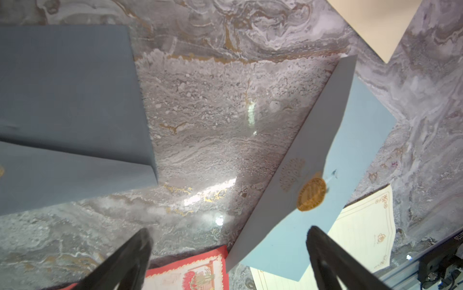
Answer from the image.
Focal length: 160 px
(1) To make the light blue envelope @ (346, 128)'s bounding box enclose the dark grey envelope @ (76, 148) as well, do you extend it on the right or left side?
Solution: Left.
(2) If you edit the photo so the gold seal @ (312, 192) and the dark grey envelope @ (76, 148) trade places, would the gold seal then be on the right or left of the dark grey envelope @ (76, 148)?
Solution: Left.
(3) If the gripper traveled in a straight line from the camera to each object, which trip would be shorter, the light blue envelope @ (346, 128) or the gold seal?
Solution: The gold seal.
(4) Pulled directly away from the camera, would the gold seal lead the way ahead of the light blue envelope @ (346, 128)?
Solution: No.
(5) To crop the gold seal out of the photo while keeping the dark grey envelope @ (76, 148), which edge should you trim from: bottom or top?
Solution: Bottom.
(6) If the photo were read like a map with north at the top, which of the gold seal or the dark grey envelope @ (76, 148) would be further south?
Solution: The gold seal.
